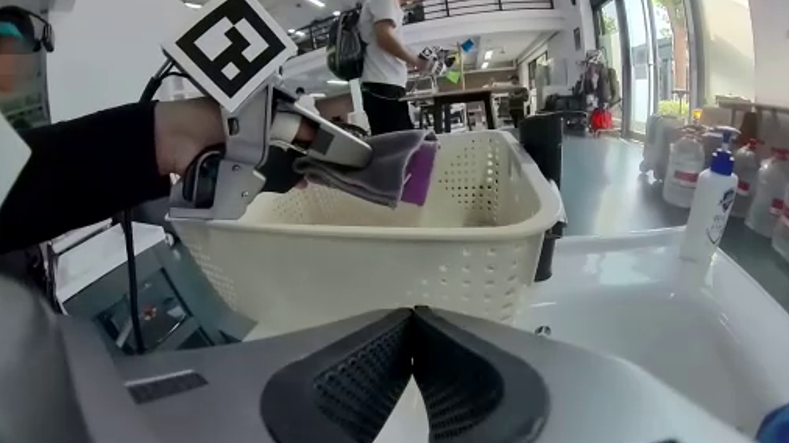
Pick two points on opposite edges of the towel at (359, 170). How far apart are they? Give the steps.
Real span ≈ 13.3 cm
Edge pixels: (302, 174), (432, 166)
Apparent span = sqrt((432 - 302)^2 + (174 - 166)^2) = 130 px
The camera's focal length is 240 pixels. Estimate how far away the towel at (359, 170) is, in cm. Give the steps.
Depth = focal length * real span / apparent span = 240 * 13.3 / 130 = 24.6 cm
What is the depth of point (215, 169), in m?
0.148
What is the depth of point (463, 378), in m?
0.070
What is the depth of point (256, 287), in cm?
17.4
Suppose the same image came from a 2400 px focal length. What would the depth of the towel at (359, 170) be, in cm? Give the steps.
Depth = focal length * real span / apparent span = 2400 * 13.3 / 130 = 245.5 cm
